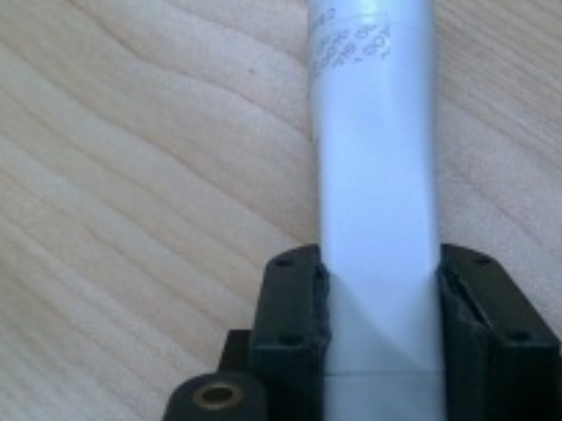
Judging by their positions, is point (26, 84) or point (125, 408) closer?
point (125, 408)

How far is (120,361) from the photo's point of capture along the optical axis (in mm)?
111

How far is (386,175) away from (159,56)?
0.069 meters

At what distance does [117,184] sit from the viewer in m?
0.123

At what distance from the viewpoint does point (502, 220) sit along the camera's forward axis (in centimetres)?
11.5

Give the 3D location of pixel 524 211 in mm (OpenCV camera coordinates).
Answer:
(48, 0, 116)

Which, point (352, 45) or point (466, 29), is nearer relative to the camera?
point (352, 45)

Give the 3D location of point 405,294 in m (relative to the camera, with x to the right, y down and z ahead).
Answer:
(0.017, 0.012, 0.080)

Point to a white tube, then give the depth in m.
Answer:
[375,181], 0.084 m

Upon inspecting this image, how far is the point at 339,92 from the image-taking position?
4.13 inches

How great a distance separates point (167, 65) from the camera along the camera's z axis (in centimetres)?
13.1

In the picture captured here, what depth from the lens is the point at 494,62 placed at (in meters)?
0.127

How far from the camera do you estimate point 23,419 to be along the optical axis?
0.109 m

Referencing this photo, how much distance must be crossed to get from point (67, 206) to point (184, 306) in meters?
0.031

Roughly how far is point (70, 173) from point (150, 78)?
0.026 metres

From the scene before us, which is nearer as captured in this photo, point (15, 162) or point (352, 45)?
point (352, 45)

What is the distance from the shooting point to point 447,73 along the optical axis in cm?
12.7
